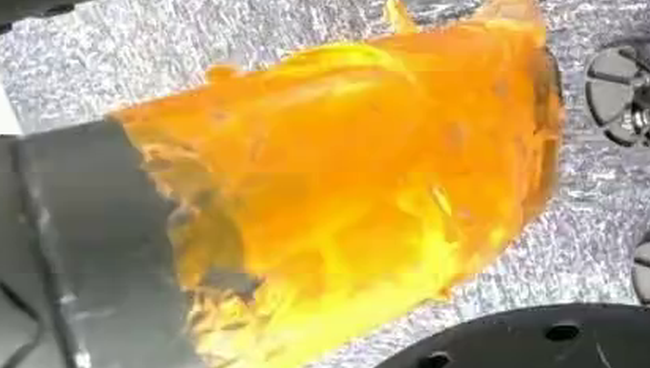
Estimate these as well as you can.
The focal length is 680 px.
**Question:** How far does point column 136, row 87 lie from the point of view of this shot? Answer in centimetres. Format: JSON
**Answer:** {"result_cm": 102.1}

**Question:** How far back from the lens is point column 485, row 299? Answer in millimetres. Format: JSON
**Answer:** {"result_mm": 848}

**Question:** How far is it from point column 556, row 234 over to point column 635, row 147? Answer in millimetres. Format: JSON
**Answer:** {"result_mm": 142}

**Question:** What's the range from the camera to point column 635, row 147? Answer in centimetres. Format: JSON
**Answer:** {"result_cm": 65.1}

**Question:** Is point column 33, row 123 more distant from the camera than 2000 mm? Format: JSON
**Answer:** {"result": false}

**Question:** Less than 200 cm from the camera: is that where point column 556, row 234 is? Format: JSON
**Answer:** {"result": true}

